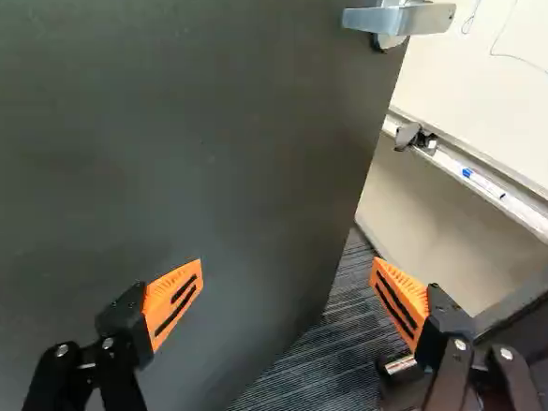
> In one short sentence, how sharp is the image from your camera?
The image is slightly soft, but the main shapes are clear.
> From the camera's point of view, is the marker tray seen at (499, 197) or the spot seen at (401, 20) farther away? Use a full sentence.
Measured from the camera, the farther of the spot seen at (401, 20) and the marker tray seen at (499, 197) is the marker tray.
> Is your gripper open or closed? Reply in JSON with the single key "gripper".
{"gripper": "open"}
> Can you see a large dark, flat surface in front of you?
Yes, on the left.
